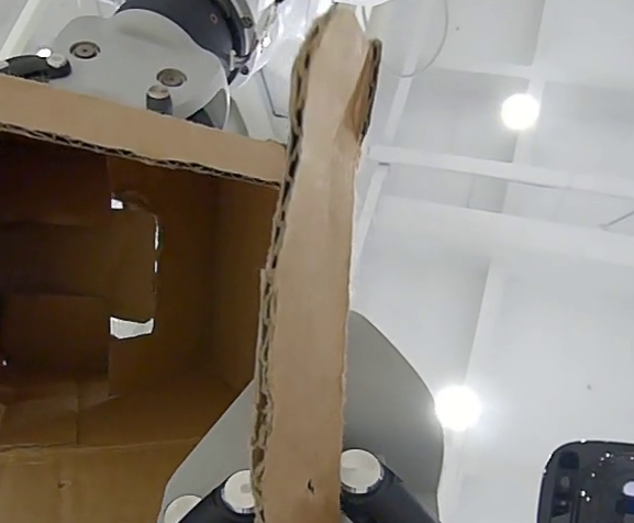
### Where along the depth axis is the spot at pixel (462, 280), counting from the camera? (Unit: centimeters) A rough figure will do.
379 cm

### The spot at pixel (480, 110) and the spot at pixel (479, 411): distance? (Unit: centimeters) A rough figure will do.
229 cm

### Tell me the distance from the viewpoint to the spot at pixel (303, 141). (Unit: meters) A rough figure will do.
0.09 m

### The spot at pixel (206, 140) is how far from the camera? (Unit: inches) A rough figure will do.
7 in

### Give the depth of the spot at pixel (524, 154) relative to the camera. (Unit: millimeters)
4023 mm

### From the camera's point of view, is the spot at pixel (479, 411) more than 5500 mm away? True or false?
false

